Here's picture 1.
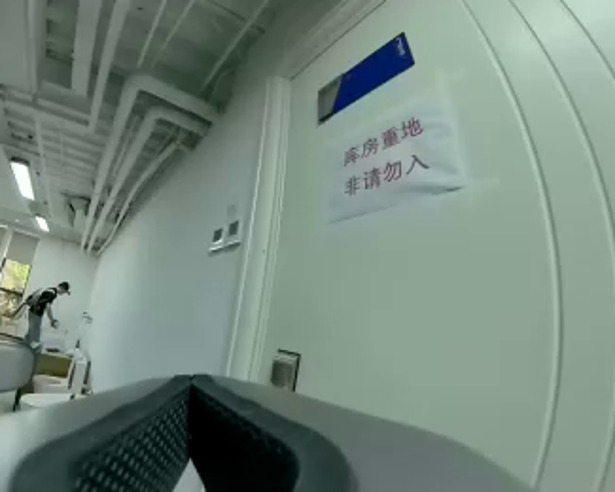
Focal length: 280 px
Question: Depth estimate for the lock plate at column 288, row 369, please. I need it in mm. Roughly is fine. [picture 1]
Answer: 589 millimeters

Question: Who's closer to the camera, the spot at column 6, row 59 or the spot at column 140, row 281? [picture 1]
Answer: the spot at column 6, row 59

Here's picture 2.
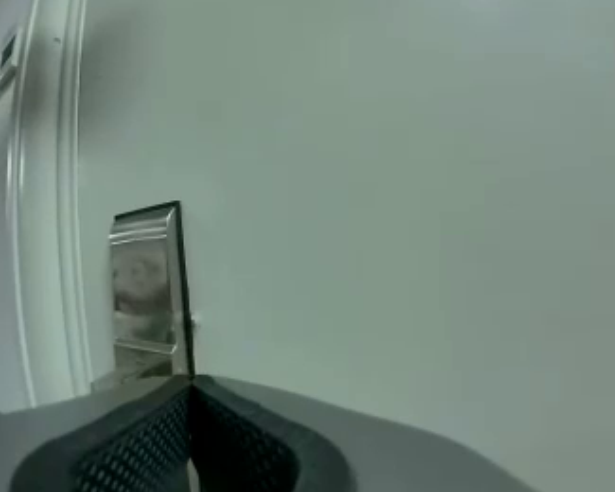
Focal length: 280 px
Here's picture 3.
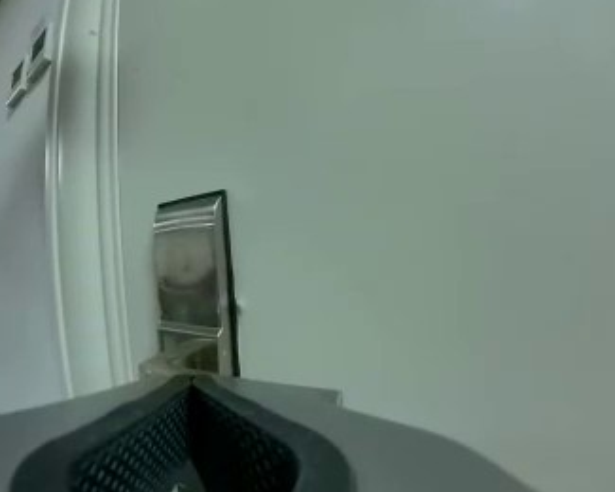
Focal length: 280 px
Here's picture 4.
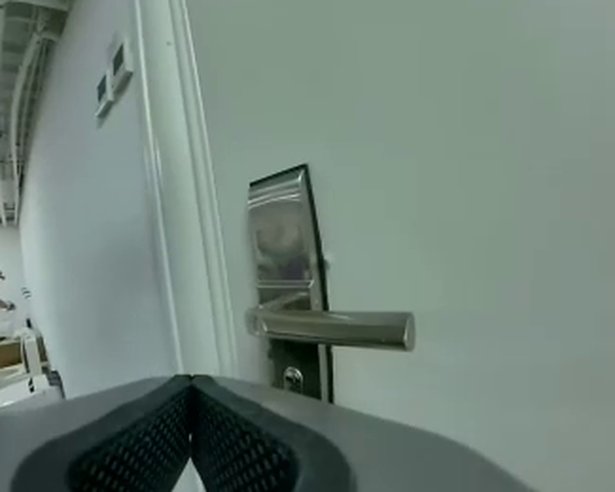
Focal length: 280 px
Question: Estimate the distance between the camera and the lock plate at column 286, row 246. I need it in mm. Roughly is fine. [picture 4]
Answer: 264 millimeters

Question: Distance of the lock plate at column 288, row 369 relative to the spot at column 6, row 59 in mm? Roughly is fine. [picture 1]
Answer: 2014 millimeters

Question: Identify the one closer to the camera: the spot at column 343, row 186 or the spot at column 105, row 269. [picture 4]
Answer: the spot at column 343, row 186

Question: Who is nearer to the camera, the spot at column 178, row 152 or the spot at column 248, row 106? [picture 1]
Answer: the spot at column 248, row 106

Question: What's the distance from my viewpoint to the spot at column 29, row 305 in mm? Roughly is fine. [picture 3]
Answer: 303 millimeters

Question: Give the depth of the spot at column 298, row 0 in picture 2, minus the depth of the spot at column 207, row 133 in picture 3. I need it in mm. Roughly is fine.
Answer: -43 millimeters

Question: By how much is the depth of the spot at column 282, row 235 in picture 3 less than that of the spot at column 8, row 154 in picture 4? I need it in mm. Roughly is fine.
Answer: 1336 millimeters

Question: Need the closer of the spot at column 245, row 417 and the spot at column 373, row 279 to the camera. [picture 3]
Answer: the spot at column 245, row 417

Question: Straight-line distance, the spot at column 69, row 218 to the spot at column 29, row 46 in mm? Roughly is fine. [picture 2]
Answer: 266 millimeters

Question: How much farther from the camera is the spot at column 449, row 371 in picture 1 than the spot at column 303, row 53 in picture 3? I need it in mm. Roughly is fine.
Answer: 215 millimeters

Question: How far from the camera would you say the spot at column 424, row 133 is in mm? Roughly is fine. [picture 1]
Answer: 520 millimeters

